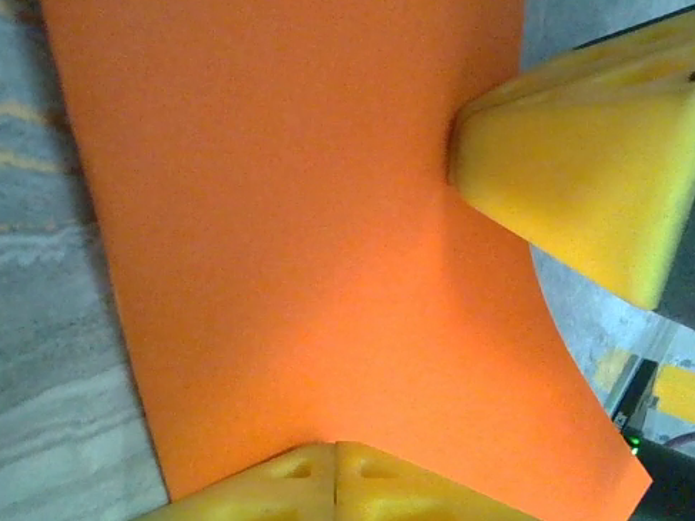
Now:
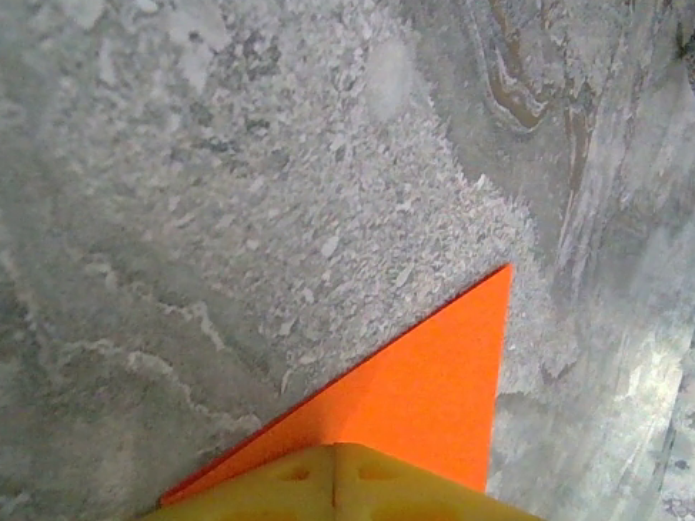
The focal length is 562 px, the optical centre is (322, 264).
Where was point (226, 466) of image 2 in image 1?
moved
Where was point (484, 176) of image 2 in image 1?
out of view
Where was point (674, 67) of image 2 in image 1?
out of view
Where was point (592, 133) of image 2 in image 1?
out of view
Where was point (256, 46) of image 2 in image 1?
out of view
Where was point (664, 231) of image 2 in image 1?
out of view
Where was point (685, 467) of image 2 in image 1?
out of view
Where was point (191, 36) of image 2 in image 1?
out of view
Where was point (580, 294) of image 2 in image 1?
out of view
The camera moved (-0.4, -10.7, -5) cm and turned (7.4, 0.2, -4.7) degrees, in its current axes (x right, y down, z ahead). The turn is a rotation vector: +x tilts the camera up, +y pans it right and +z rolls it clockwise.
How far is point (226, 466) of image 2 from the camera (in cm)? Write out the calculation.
In image 1: it moved, so can't triangulate
Depth by eye ≈ 7.8 cm
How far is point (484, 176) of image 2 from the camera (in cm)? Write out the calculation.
In image 1: out of view, so can't triangulate
Depth by eye ≈ 11.6 cm
